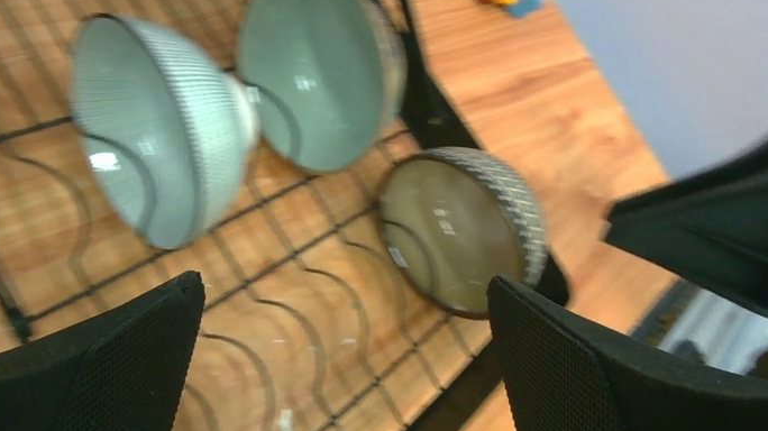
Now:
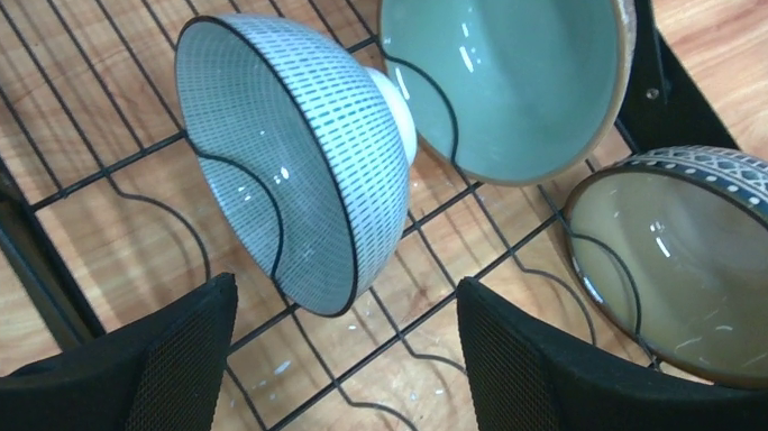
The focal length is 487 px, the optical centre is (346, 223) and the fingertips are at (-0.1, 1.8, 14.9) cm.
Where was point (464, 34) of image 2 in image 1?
[300, 68]
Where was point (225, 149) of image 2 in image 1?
[105, 130]
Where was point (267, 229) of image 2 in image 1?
[138, 197]
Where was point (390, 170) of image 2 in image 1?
[235, 145]
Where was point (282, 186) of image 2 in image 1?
[150, 161]
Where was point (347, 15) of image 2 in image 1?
[215, 52]
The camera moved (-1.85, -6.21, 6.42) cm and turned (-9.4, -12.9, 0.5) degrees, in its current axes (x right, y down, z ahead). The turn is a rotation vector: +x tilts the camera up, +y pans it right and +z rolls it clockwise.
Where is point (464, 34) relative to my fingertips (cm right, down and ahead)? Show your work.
Same point in image 1: (300, 68)
Lens distortion: small
Corrected for the turn = (300, 68) rotated by (9.4, 12.9, -0.5) degrees = (409, -27)
Disparity in y = -27 - 34 = -61 px
Pixels from centre = -27 - 223 = -250 px
Depth = (focal length * move down - pixels from centre * move ahead) / disparity = (487 * (-6.21) - (-250) * 6.42) / (-61) = (-3024.27 - (-1605)) / (-61) = -1419.27 / (-61) = 23.3 cm
Right of the camera ~ 5.7 cm
Down from the camera ~ -9.2 cm
Offset = (right, down, depth) - fingertips = (5.7, -9.2, 23.3) - (-0.1, 1.8, 14.9) = (5.8, -11.0, 8.4) cm
Would closing now pinch that exact spot? no
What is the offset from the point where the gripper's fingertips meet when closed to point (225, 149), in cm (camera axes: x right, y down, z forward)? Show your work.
Same point in image 1: (105, 130)
Lens distortion: small
Corrected for the turn = (105, 130) rotated by (9.4, 12.9, -0.5) degrees = (222, 56)
Disparity in y = 56 - 149 = -93 px
Pixels from centre = 56 - 223 = -167 px
Depth = (focal length * move down - pixels from centre * move ahead) / disparity = (487 * (-6.21) - (-167) * 6.42) / (-93) = (-3024.27 - (-1072.14)) / (-93) = -1952.13 / (-93) = 21.0 cm
Right of the camera = (x - centre x) * depth / focal length = (225 - 346) * 21.0 / 487 = -5.2 cm
Down from the camera = (y - centre y) * depth / focal length = (149 - 223) * 21.0 / 487 = -3.2 cm
Offset = (right, down, depth) - fingertips = (-5.2, -3.2, 21.0) - (-0.1, 1.8, 14.9) = (-5.1, -5.0, 6.1) cm
Would closing now pinch that exact spot? no
